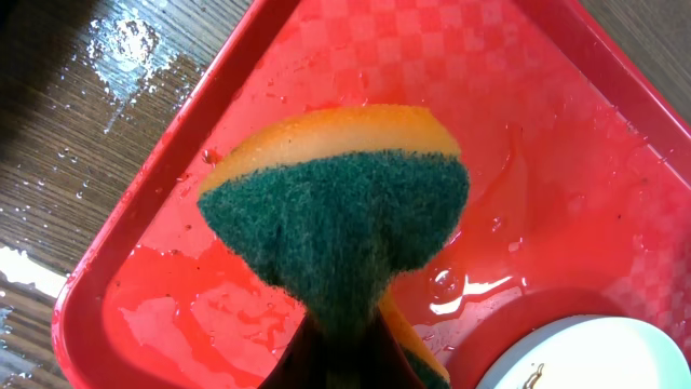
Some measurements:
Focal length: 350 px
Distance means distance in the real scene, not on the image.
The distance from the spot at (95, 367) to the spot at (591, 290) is 29.3 centimetres.
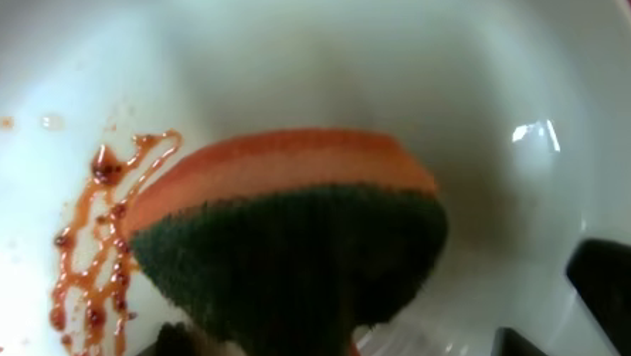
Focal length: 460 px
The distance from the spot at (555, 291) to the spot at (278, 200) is 11.1 centimetres.
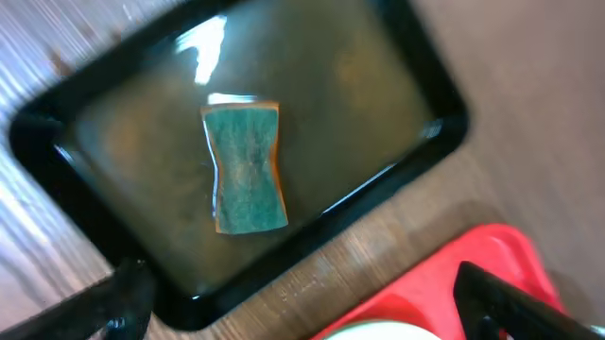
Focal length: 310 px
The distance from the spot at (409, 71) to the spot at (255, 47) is 12.5 centimetres.
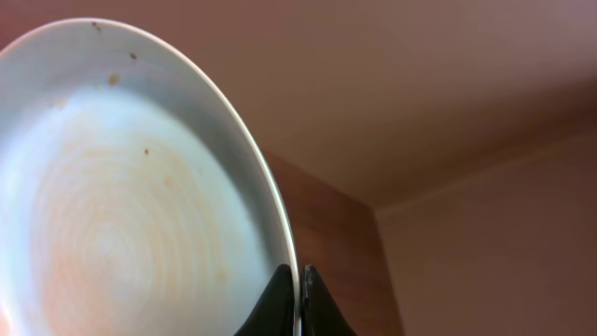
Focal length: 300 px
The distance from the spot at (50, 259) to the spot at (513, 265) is 76.2 centimetres.
